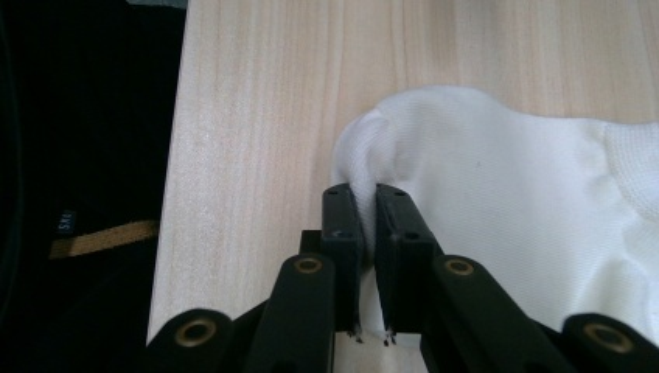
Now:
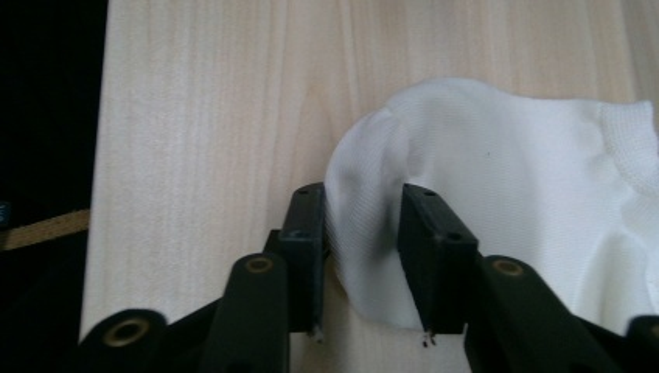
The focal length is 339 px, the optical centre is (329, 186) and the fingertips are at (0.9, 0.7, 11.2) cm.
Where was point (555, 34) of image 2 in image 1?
[609, 60]
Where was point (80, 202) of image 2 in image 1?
[136, 214]
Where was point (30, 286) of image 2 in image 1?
[89, 289]
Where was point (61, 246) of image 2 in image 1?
[115, 255]
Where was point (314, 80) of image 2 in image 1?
[367, 94]
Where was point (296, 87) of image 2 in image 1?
[350, 101]
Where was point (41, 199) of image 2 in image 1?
[102, 211]
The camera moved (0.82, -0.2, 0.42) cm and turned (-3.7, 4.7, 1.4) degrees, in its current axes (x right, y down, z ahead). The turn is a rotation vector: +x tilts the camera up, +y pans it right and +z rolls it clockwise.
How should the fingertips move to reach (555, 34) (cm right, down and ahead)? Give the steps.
Match in image 1: (609, 60)
Lens distortion: small
Corrected for the turn = (609, 60) rotated by (3.7, -4.7, -1.4) degrees = (568, 37)
Shift in x = 568 − 555 = 13 px
Pixels from centre = 568 − 329 = 239 px
Depth = (focal length × move right − pixels from centre × move ahead) / shift = (339 × 0.82 − 239 × 0.42) / 13 = (277.98 − 100.38) / 13 = 177.6 / 13 = 13.7 cm
Right of the camera ≈ 9.3 cm
Down from the camera ≈ -6.2 cm
From the fingertips = (right, down, depth) − fingertips = (9.3, -6.2, 13.7) − (0.9, 0.7, 11.2) = (8.4, -6.9, 2.5) cm
Between the fingers? no
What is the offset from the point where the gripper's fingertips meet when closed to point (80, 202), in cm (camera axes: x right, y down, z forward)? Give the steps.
Match in image 1: (136, 214)
Lens distortion: small
Corrected for the turn = (136, 214) rotated by (3.7, -4.7, -1.4) degrees = (99, 198)
Shift in x = 99 − 80 = 19 px
Pixels from centre = 99 − 329 = -230 px
Depth = (focal length × move right − pixels from centre × move ahead) / shift = (339 × 0.82 − (-230) × 0.42) / 19 = (277.98 − (-96.6)) / 19 = 374.58 / 19 = 19.7 cm
Right of the camera = (x − centre x) × depth / focal length = (80 − 329) × 19.7 / 339 = -14.5 cm
Down from the camera = (y − centre y) × depth / focal length = (202 − 186) × 19.7 / 339 = 0.9 cm
From the fingertips = (right, down, depth) − fingertips = (-14.5, 0.9, 19.7) − (0.9, 0.7, 11.2) = (-15.4, 0.2, 8.5) cm
Between the fingers? no
